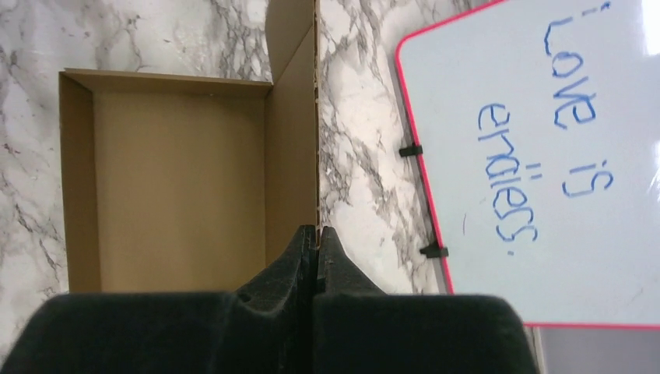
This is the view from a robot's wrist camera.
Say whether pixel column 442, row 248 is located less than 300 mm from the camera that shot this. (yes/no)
no

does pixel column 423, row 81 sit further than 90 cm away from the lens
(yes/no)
no

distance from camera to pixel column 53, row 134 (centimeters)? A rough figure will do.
34 cm

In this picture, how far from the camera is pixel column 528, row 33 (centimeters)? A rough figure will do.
38 cm

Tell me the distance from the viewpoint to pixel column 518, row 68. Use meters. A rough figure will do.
0.40 m

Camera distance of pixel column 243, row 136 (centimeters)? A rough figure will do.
39 cm

